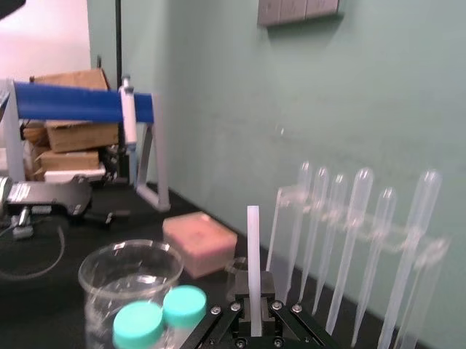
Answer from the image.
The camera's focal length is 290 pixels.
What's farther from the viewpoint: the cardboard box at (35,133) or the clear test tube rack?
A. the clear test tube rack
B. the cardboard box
B.
